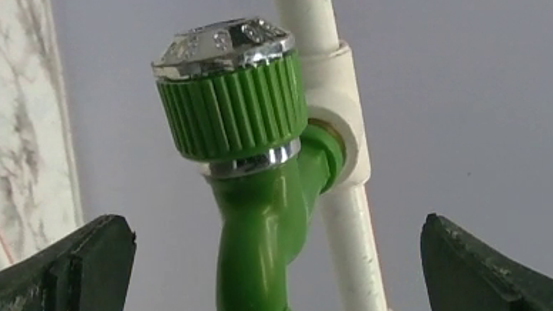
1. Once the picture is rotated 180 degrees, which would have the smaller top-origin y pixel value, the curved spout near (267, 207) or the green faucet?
The curved spout
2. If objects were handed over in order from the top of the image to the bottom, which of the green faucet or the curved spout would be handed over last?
The curved spout
